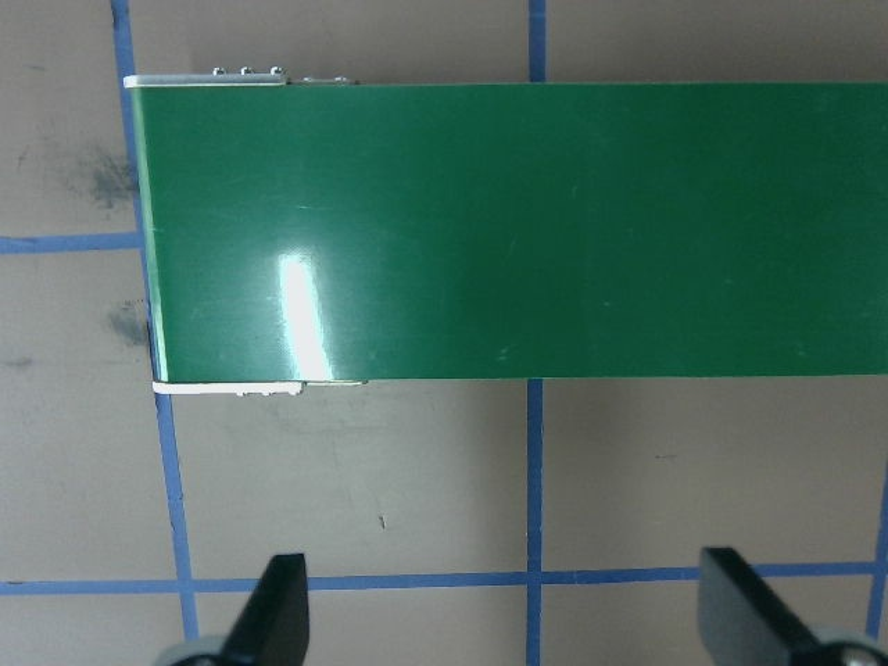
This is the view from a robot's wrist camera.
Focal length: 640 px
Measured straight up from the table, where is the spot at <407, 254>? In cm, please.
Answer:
Its height is 6.6 cm.
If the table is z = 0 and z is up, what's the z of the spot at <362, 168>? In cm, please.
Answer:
It's 6.6 cm up.
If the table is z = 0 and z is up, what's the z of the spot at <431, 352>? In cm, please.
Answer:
It's 6.7 cm up.
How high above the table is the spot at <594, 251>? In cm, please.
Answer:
It's 6.6 cm up.
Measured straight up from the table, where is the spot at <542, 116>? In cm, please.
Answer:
Its height is 6.7 cm.
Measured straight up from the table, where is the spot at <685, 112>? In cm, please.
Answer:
It's 6.7 cm up.
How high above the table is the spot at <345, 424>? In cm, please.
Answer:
Its height is 0.0 cm.
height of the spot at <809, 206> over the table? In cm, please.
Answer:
It's 6.6 cm up.
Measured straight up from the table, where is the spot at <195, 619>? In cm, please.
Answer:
Its height is 0.0 cm.
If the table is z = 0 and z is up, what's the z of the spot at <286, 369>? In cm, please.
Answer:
Its height is 6.8 cm.
